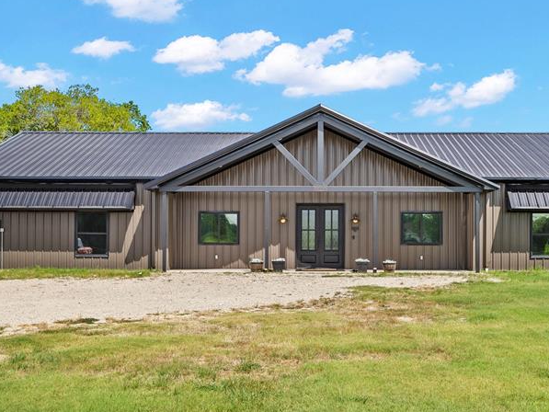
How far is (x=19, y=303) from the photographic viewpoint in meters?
13.4

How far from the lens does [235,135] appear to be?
84.1ft

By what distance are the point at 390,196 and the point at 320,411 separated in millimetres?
15755

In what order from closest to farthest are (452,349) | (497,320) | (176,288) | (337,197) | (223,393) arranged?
(223,393), (452,349), (497,320), (176,288), (337,197)

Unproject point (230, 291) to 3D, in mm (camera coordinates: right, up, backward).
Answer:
(-1056, -2067, -15146)

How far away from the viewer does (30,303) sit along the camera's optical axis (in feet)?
43.8

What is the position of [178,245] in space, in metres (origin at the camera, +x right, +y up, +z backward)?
(-3.24, -1.31, -21.33)

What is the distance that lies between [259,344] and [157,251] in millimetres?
12849

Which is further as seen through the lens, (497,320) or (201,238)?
(201,238)

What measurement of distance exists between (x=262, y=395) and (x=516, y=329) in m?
4.98

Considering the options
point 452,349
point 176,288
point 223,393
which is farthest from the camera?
point 176,288

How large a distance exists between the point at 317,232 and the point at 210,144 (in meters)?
6.55

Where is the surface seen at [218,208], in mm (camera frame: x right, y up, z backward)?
(-1904, -66, -21252)

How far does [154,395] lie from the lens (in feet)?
20.3

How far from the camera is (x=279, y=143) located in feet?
66.0

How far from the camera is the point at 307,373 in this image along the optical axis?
689 cm

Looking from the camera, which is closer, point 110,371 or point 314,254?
point 110,371

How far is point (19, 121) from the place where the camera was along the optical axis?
43.9m

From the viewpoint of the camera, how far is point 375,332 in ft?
30.6

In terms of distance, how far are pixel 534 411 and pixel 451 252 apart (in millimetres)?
15607

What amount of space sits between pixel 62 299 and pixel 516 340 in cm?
968

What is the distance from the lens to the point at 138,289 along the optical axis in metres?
15.8

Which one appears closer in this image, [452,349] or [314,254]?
[452,349]
